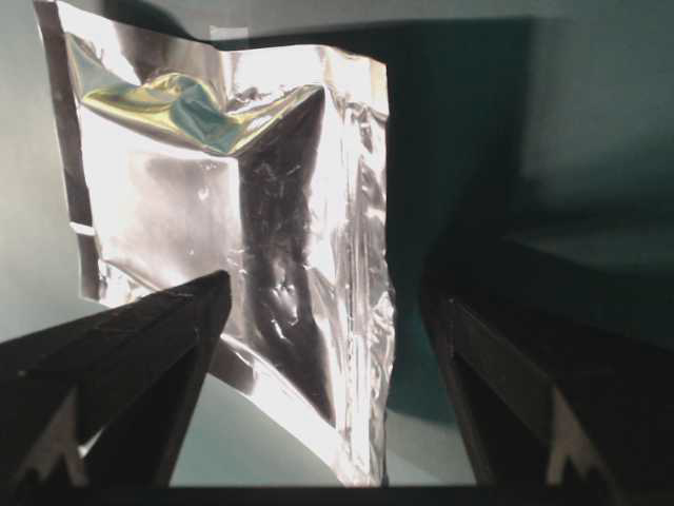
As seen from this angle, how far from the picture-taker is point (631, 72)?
11.2cm

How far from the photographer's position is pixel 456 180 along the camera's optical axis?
0.474 ft

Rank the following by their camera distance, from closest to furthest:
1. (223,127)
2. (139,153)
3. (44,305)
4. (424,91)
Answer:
(424,91) → (223,127) → (139,153) → (44,305)

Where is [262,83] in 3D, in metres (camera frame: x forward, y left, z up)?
(0.179, 0.018, 0.047)

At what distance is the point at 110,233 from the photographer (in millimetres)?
256

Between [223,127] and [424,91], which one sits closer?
[424,91]

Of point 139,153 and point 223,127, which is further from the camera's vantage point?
point 139,153

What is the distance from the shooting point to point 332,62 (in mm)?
155

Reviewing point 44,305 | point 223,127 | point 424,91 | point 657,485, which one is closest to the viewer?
point 657,485

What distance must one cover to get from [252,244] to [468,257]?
0.068 metres

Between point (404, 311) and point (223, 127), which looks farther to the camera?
point (223, 127)

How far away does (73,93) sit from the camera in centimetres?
25.5

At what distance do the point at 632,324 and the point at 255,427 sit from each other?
141 millimetres

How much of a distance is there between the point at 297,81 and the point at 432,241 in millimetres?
53

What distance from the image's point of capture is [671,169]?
11.2cm

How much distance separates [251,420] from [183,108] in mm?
105

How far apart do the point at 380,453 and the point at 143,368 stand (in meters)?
0.085

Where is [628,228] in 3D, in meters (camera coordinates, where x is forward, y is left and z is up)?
(0.120, -0.052, 0.006)

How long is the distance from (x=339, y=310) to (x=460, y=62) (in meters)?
0.070

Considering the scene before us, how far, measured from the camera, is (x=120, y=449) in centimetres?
11.9

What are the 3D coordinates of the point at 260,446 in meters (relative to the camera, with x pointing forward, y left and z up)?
(0.232, 0.024, -0.062)

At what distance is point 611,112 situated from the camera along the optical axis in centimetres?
11.7

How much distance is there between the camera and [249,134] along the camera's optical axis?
0.597 ft
